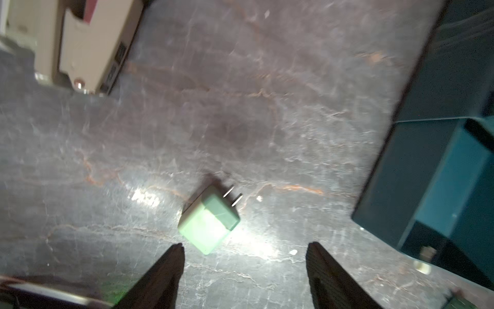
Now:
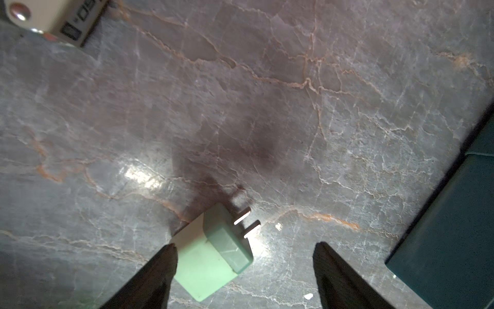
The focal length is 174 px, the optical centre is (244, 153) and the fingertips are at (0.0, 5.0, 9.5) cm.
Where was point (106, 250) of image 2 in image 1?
[136, 231]
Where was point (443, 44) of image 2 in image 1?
[358, 48]
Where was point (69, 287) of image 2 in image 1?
[113, 261]
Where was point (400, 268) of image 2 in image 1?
[365, 222]
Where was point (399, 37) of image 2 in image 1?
[323, 49]
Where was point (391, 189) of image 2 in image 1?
[342, 159]
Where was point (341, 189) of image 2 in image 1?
[303, 164]
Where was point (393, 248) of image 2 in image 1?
[355, 205]
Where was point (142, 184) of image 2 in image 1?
[156, 180]
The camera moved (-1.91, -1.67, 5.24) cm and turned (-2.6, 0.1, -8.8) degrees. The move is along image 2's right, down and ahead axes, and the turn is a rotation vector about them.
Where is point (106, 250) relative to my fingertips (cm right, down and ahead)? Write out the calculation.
In image 1: (136, 231)
Lens distortion: small
Without the rotation = (136, 231) rotated by (2.6, -0.1, 8.8) degrees = (127, 205)
Shift in y = 205 - 250 = -45 px
Pixels from centre = 205 - 153 = 52 px
Depth = (focal length * move down - pixels from centre * move ahead) / shift = (174 * (-1.67) - 52 * 5.24) / (-45) = (-290.58 - 272.48) / (-45) = -563.06 / (-45) = 12.5 cm
Right of the camera ≈ -10.0 cm
Down from the camera ≈ 6.6 cm
From the fingertips = (right, down, depth) - fingertips = (-10.0, 6.6, 12.5) - (0.0, 5.0, 9.5) = (-10.0, 1.6, 3.0) cm
Between the fingers? no
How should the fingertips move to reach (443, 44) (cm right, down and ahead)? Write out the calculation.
In image 1: (358, 48)
Lens distortion: small
Without the rotation = (358, 48) rotated by (2.6, -0.1, 8.8) degrees = (376, 56)
Shift in x = 376 - 443 = -67 px
Pixels from centre = 376 - 244 = 132 px
Depth = (focal length * move right - pixels from centre * move ahead) / shift = (174 * (-1.91) - 132 * 5.24) / (-67) = (-332.34 - 691.68) / (-67) = -1024.02 / (-67) = 15.3 cm
Right of the camera ≈ 17.5 cm
Down from the camera ≈ -9.0 cm
From the fingertips = (right, down, depth) - fingertips = (17.5, -9.0, 15.3) - (0.0, 5.0, 9.5) = (17.5, -14.0, 5.8) cm
Between the fingers? no
